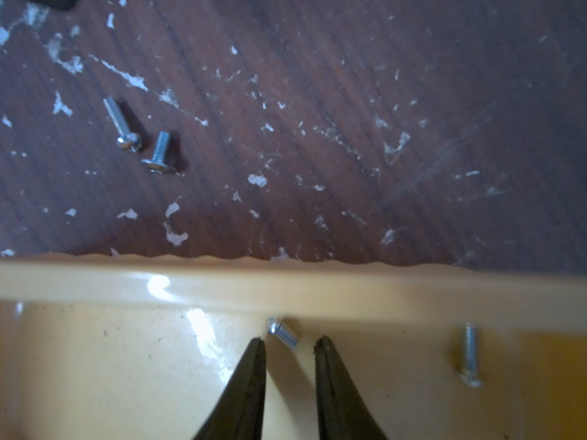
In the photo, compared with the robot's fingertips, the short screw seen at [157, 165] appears higher.
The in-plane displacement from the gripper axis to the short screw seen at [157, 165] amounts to 5 centimeters to the left and 6 centimeters up.
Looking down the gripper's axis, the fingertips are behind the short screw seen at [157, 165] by 3 centimeters.
